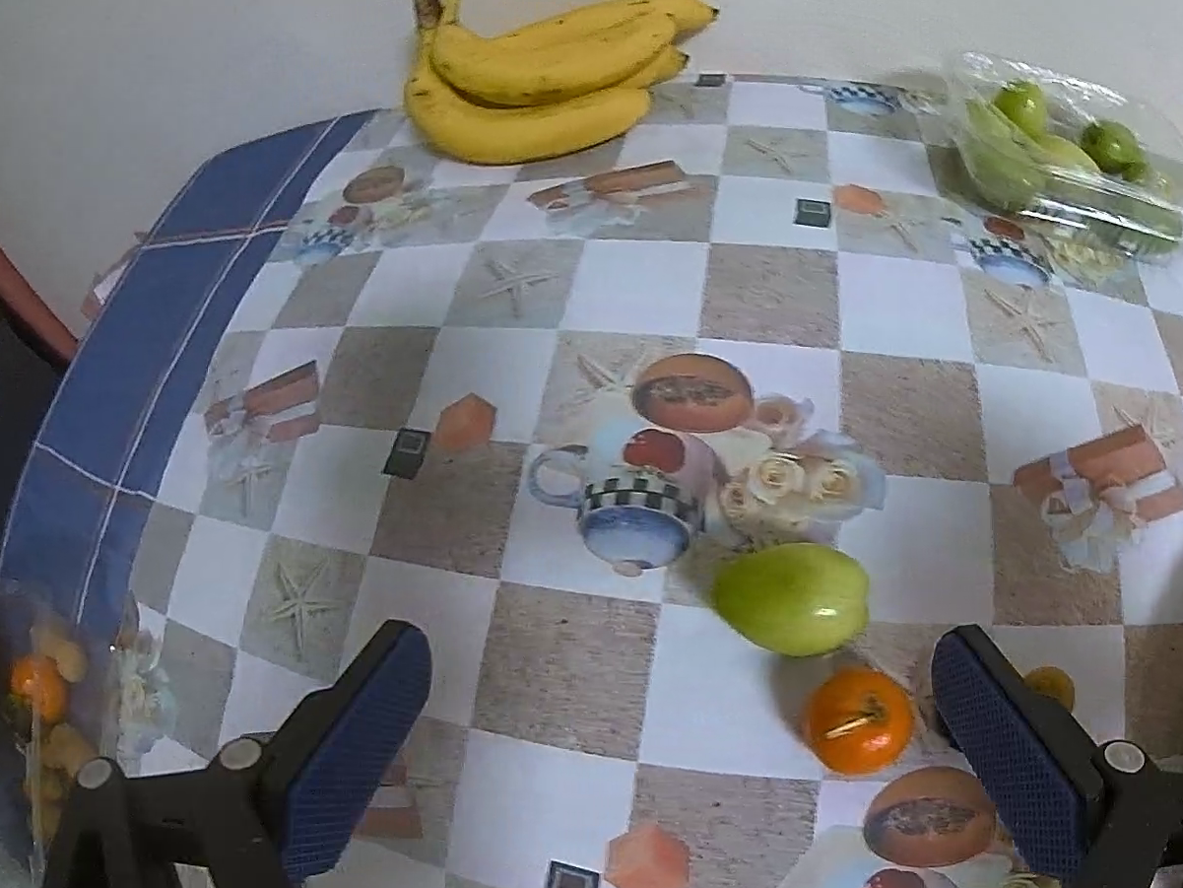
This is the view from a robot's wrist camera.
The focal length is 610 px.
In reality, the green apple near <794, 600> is 0.051 m wide.
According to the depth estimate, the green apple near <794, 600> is 0.187 m from the camera.
